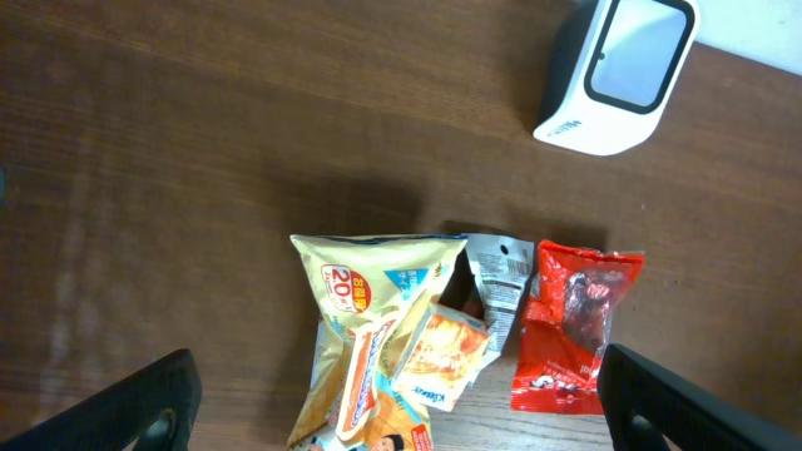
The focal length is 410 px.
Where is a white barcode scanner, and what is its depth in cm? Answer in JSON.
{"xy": [624, 38], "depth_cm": 31.4}
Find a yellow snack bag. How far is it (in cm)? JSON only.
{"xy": [377, 276], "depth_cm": 28.5}
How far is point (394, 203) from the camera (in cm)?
35.8
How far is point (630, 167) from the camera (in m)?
0.408
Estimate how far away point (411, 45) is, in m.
0.361
